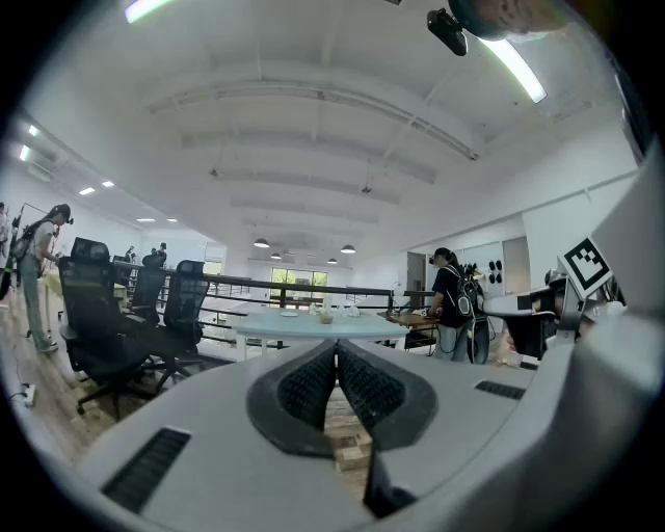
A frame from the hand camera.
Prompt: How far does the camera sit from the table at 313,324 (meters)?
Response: 1.08m

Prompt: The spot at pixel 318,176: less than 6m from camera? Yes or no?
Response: Yes

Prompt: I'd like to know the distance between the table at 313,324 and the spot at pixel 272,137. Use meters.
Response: 3.25m

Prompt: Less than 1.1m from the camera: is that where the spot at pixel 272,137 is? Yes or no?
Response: No

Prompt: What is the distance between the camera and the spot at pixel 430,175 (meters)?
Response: 2.97m

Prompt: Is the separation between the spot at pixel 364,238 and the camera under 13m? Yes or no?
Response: Yes

